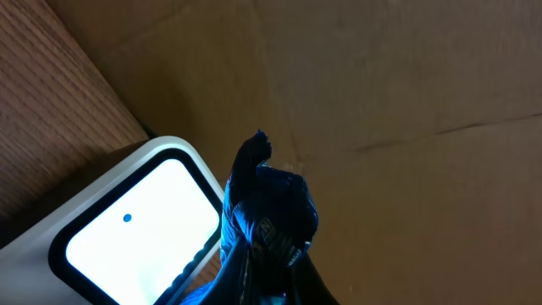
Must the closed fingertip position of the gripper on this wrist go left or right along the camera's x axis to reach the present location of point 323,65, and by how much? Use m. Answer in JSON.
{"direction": "right", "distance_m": 0.037}

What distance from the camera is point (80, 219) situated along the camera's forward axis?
128 mm

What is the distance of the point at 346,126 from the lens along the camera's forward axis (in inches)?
8.14

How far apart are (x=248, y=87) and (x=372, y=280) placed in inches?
10.01

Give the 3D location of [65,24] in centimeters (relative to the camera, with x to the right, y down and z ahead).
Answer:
(-15.4, -9.6, 20.7)

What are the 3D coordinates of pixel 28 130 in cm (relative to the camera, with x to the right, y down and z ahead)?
(-15.4, -1.4, 17.5)

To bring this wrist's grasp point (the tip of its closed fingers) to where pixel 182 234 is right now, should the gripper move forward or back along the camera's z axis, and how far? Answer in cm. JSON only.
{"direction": "forward", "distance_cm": 7.1}

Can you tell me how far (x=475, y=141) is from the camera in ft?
0.61

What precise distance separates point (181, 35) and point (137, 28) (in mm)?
36

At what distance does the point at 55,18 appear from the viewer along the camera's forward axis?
0.20m

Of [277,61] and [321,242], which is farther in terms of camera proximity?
[321,242]

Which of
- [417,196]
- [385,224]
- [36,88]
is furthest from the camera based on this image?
[385,224]

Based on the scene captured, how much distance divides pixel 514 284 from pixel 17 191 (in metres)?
0.40

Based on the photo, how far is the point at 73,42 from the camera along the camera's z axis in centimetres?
20.9

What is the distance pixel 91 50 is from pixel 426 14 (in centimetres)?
24.1

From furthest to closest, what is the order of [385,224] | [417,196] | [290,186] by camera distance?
1. [385,224]
2. [417,196]
3. [290,186]

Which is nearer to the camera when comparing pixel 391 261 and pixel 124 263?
pixel 124 263

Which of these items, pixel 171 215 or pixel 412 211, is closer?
pixel 171 215

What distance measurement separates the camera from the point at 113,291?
0.453 ft

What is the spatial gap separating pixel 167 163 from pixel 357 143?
139 millimetres

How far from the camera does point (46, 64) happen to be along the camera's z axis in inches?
7.50

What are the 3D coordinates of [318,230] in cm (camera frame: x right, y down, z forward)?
(5.2, 8.2, 28.4)

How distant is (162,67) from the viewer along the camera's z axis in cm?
21.8

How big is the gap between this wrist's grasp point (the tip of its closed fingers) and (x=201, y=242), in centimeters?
9.5

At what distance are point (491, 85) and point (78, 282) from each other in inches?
9.76

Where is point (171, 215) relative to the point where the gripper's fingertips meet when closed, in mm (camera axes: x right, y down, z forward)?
(-57, 3, 66)

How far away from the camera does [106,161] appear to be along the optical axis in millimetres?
177
